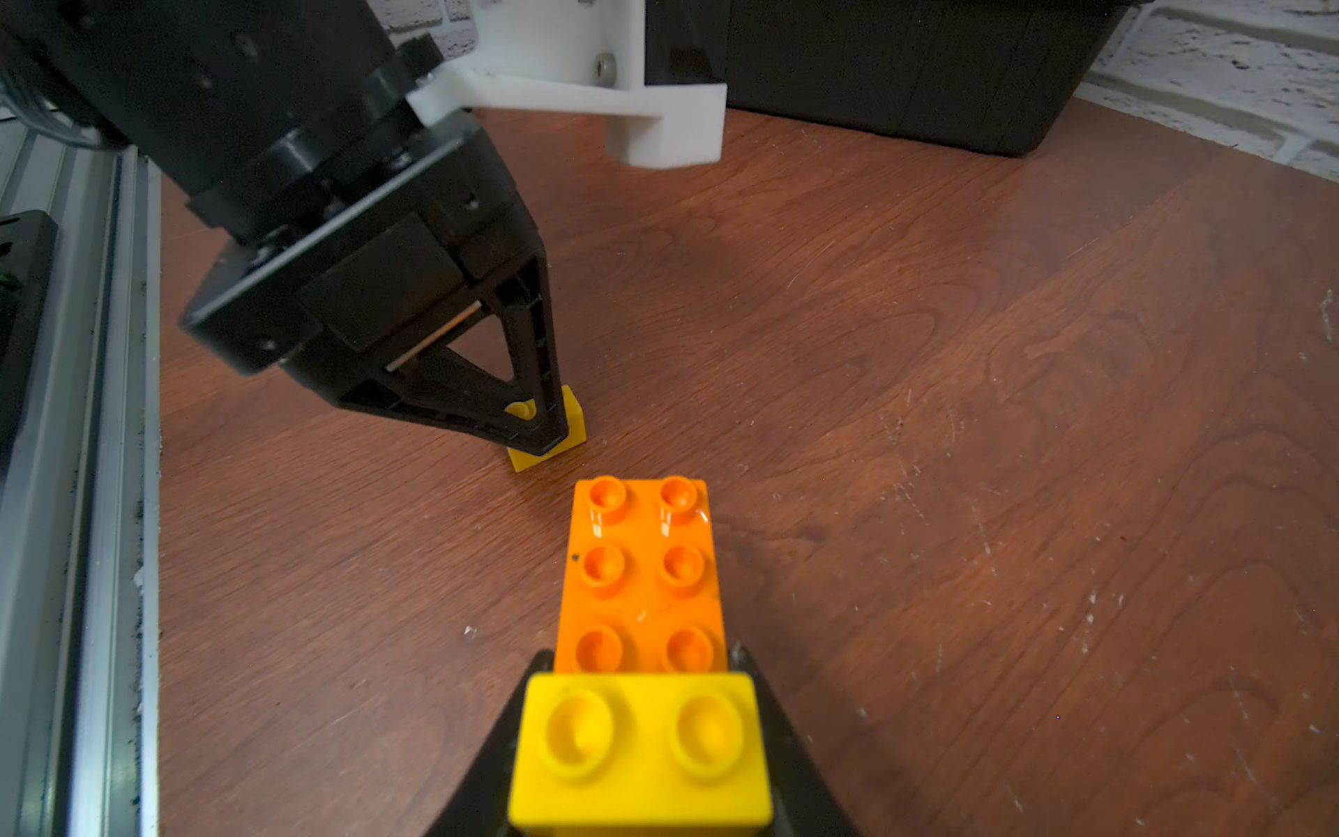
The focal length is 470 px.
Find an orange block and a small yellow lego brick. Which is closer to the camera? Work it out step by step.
Orange block: pixel (639, 620), depth ≈ 8.5 cm
Small yellow lego brick: pixel (639, 751), depth ≈ 6.2 cm
Compare the depths: 6.2 < 8.5
Answer: small yellow lego brick
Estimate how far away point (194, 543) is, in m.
0.164
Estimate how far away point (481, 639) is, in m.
0.145
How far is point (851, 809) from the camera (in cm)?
12.1
